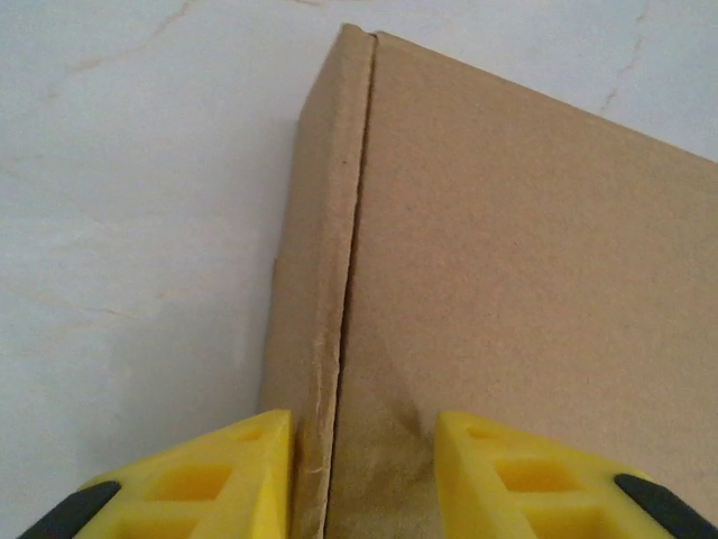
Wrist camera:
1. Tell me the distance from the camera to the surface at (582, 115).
~5.7in.
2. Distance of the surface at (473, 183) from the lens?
~4.8in.
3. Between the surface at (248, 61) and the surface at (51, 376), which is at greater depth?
The surface at (248, 61).
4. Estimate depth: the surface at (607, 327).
~5.3in.
